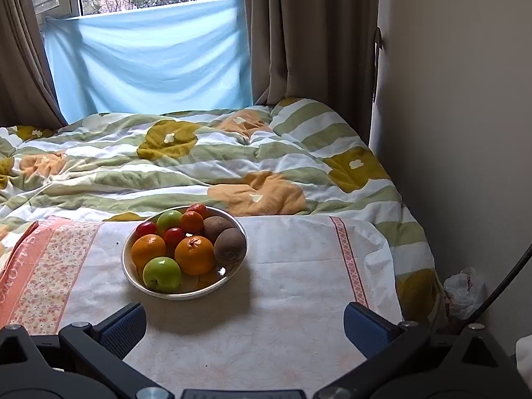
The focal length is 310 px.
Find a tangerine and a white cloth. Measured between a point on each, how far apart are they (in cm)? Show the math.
Tangerine: pixel (195, 256), depth ≈ 44.2 cm
White cloth: pixel (271, 329), depth ≈ 40.3 cm
Offset in the image plane ≈ 14.4 cm
Depth offset = 44.2 − 40.3 = 3.9 cm
Straight-line distance = √(offset in the image plane² + depth offset²) = √(14.4² + 3.9²) = 14.9 cm
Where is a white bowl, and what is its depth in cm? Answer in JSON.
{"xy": [128, 266], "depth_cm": 45.6}
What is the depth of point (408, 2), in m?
0.841
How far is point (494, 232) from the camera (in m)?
0.643
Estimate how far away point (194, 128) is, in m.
1.140
